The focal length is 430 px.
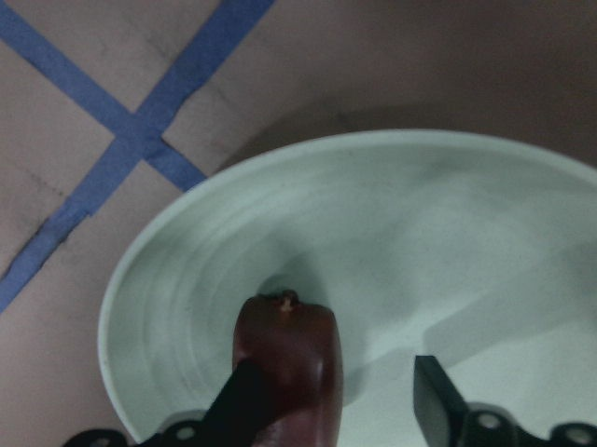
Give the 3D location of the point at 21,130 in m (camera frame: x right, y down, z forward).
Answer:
(-0.090, -0.030, 0.138)

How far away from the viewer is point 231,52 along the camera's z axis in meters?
0.119

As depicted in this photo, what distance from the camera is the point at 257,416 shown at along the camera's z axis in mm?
132

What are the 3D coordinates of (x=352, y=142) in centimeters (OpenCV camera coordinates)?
(1.2, -1.9, 10.0)

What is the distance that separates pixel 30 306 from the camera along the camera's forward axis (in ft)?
0.583

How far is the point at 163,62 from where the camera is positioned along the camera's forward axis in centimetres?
12.2

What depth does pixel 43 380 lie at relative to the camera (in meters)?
0.201

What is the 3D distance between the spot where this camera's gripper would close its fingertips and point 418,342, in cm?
3.4

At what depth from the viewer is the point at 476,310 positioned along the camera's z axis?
150 mm

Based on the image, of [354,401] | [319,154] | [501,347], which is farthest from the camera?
[354,401]

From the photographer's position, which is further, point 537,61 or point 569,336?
point 569,336

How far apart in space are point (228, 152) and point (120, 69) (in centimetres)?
3.8

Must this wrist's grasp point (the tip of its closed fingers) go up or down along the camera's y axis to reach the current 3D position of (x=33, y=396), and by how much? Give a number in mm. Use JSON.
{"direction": "down", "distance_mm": 26}

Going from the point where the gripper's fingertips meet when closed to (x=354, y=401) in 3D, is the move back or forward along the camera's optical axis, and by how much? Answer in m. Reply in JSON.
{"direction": "forward", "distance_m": 0.020}

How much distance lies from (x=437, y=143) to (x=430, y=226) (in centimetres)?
4.2

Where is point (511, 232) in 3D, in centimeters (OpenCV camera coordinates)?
(6.4, 0.3, 13.2)

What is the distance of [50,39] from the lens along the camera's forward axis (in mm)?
123

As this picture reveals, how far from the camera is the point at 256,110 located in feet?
0.412

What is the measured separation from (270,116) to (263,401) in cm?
8.5

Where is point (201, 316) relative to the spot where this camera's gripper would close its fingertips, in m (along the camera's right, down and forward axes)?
(-0.050, -0.023, 0.003)

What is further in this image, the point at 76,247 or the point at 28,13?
the point at 76,247

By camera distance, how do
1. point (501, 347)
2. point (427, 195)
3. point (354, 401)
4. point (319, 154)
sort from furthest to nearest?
point (354, 401)
point (501, 347)
point (427, 195)
point (319, 154)

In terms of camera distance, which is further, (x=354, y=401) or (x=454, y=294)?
(x=354, y=401)

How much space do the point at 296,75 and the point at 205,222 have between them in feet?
0.167

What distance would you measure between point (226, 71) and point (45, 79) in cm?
5.6

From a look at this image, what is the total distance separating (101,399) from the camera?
0.204 meters

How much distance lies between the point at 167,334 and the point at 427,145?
0.389 feet
